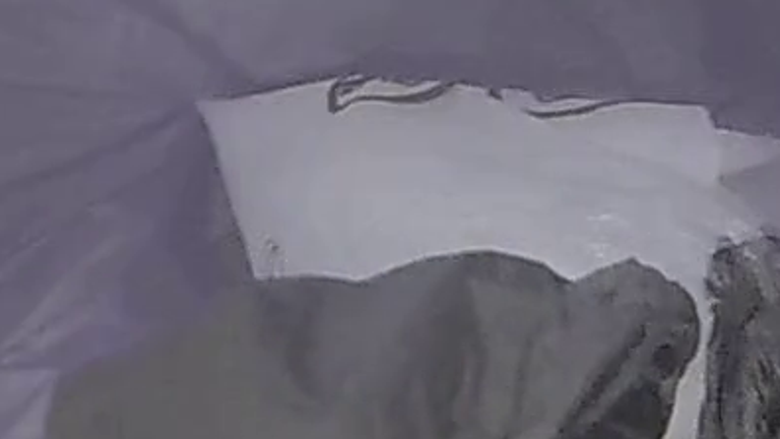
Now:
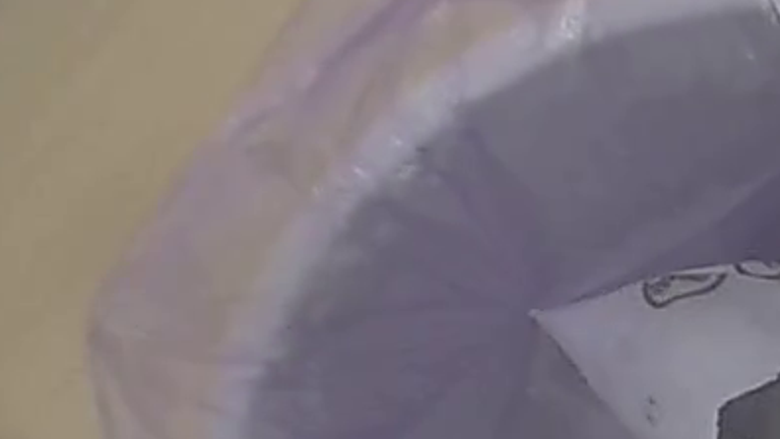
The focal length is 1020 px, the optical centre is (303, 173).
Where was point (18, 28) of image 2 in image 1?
out of view
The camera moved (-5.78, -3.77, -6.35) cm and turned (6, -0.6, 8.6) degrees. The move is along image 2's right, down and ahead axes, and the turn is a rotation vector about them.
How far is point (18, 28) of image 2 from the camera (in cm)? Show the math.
Same point in image 1: out of view, so can't triangulate
Depth ≈ 60.2 cm
